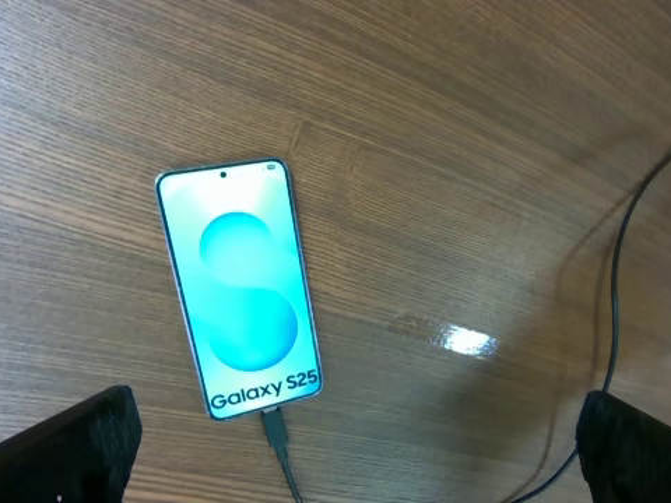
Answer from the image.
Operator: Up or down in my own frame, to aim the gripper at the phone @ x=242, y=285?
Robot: down
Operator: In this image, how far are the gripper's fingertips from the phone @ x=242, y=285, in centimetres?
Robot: 17.6
